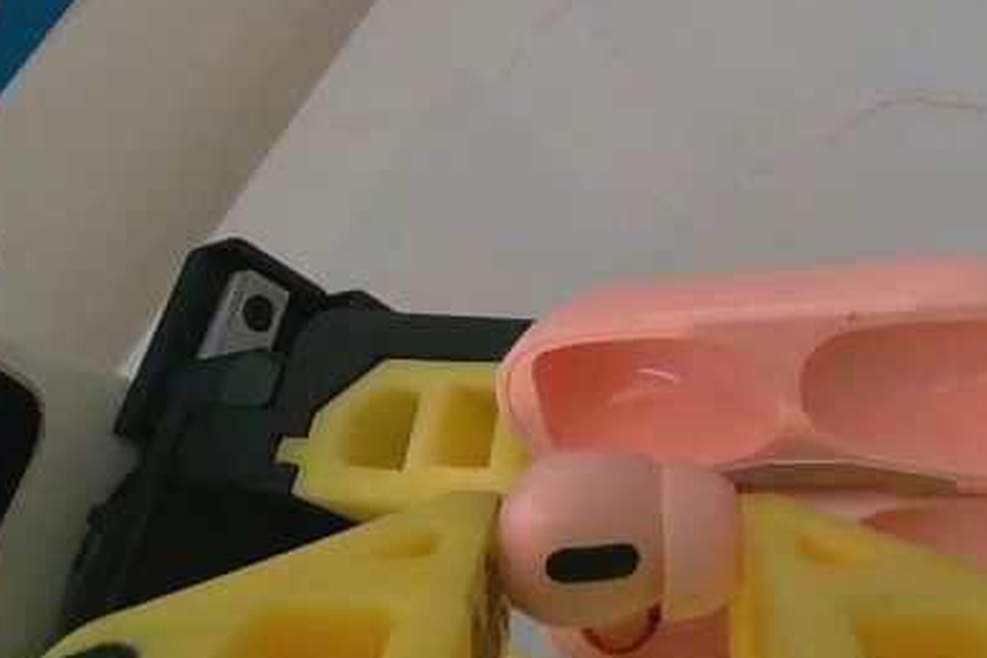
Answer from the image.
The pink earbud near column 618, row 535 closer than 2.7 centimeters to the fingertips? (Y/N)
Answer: Y
